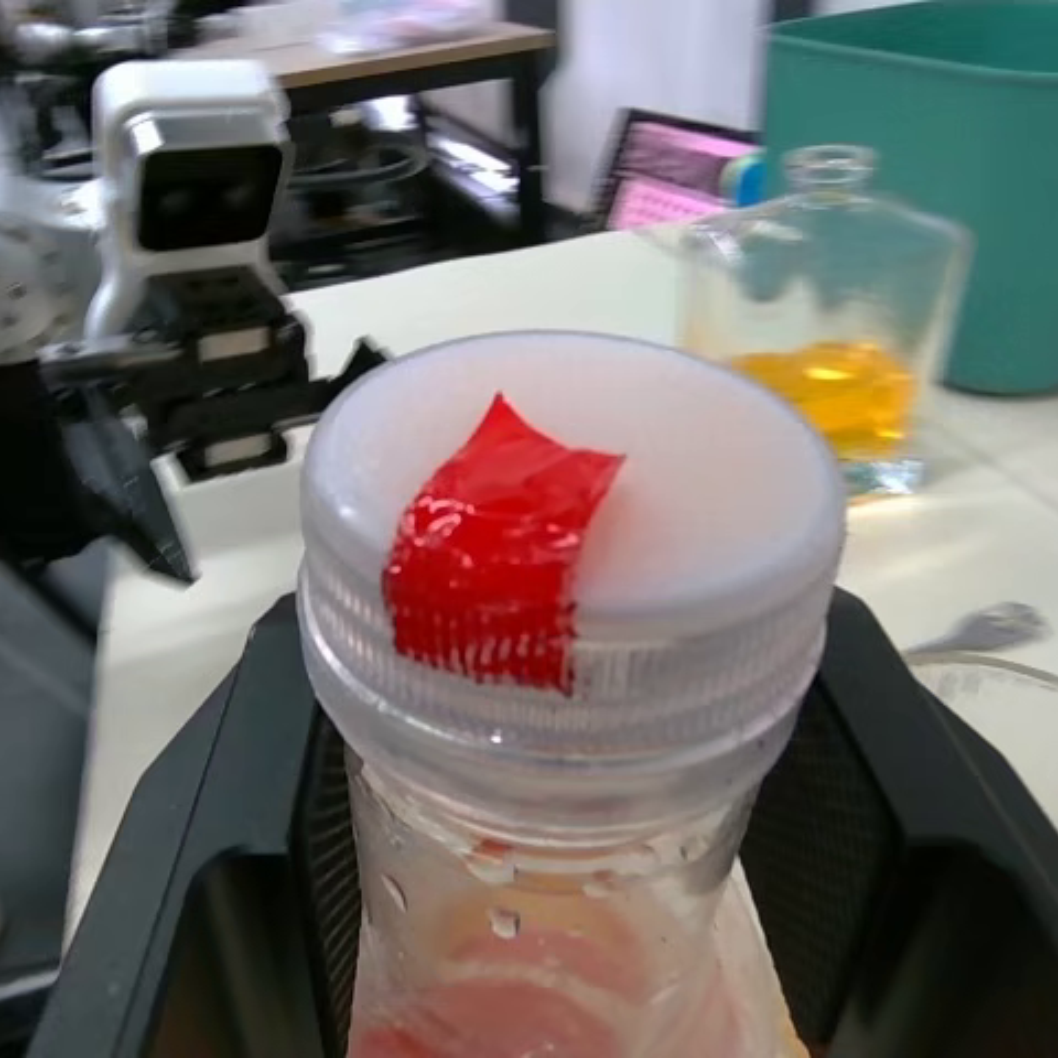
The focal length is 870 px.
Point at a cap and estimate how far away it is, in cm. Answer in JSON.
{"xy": [571, 530], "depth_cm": 5.6}
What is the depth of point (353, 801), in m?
0.07
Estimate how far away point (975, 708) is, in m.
0.17
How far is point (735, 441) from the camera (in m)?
0.07
